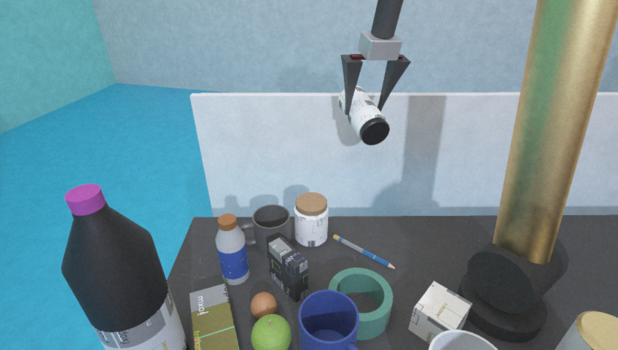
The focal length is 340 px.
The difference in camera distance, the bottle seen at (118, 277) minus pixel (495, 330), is -181 mm.
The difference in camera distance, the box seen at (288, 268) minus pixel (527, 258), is 85 mm.
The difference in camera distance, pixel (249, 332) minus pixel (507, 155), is -341 mm.
